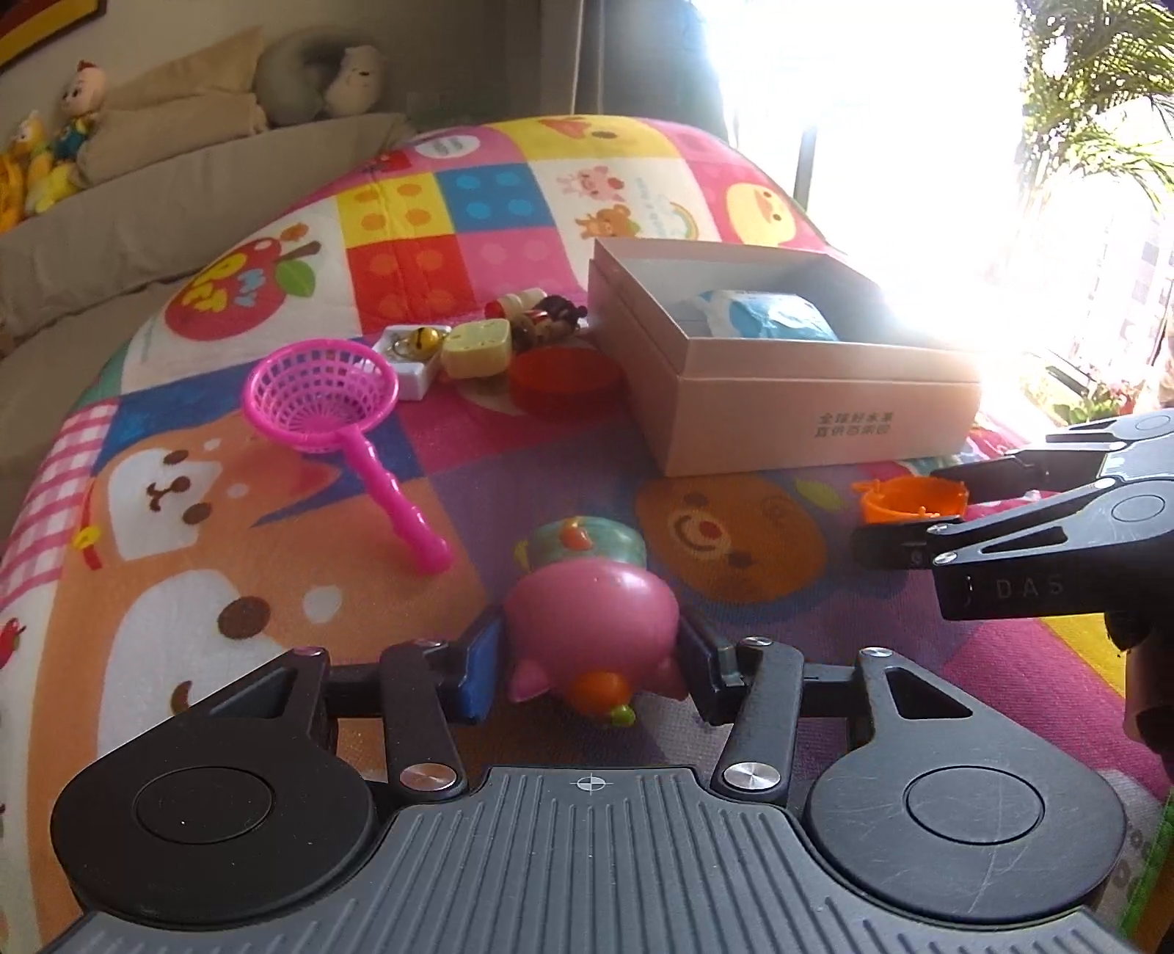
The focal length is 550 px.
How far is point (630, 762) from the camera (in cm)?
14.3
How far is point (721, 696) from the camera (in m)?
0.097
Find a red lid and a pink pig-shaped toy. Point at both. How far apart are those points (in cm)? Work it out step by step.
Red lid: at (552, 382), depth ≈ 29.2 cm
Pink pig-shaped toy: at (593, 624), depth ≈ 12.0 cm
Difference across the image ≈ 8.8 cm
Depth difference = 29.2 - 12.0 = 17.2 cm
Total distance = sqrt(difference across the image^2 + depth difference^2) = sqrt(8.8^2 + 17.2^2) = 19.3 cm
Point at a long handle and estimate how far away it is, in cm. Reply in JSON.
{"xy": [434, 555], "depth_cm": 20.0}
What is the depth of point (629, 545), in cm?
14.9
